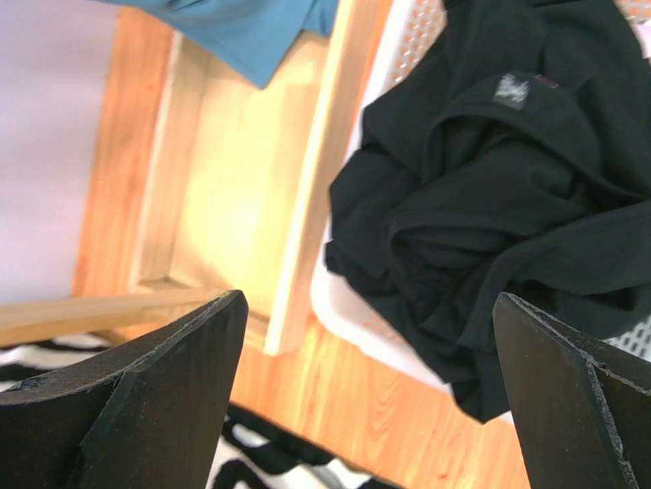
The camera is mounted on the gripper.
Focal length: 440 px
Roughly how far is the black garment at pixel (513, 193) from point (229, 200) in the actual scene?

398 mm.

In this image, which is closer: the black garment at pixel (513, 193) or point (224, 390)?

Point (224, 390).

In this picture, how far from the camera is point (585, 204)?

243 mm.

